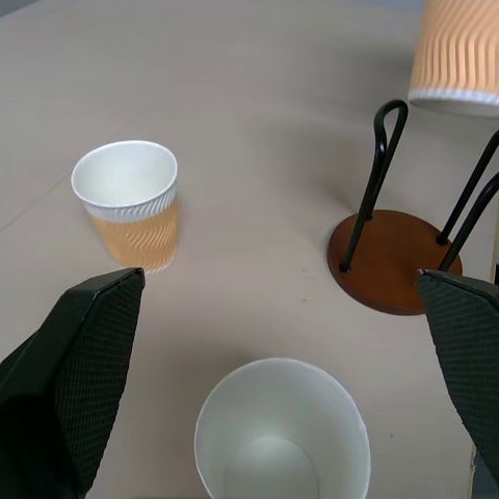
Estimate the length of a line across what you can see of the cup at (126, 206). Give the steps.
Actual size ≈ 6.3 cm
Endpoints: (85, 206), (177, 206)
Apparent size = 177 - 85 = 92 px
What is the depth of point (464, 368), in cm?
8.3
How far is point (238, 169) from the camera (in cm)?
41.7
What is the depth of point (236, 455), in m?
0.234
